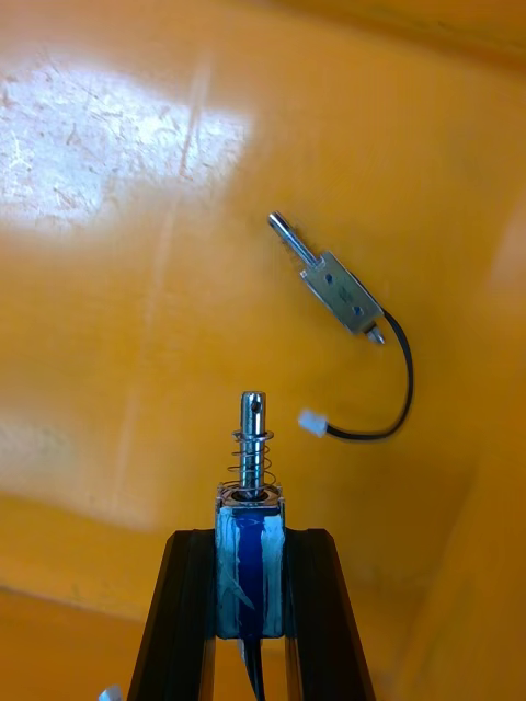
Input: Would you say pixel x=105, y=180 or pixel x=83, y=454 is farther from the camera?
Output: pixel x=83, y=454
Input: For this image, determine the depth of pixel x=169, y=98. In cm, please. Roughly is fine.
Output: 16cm
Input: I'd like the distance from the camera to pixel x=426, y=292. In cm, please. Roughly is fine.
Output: 17cm
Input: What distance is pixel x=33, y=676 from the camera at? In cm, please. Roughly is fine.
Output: 18cm
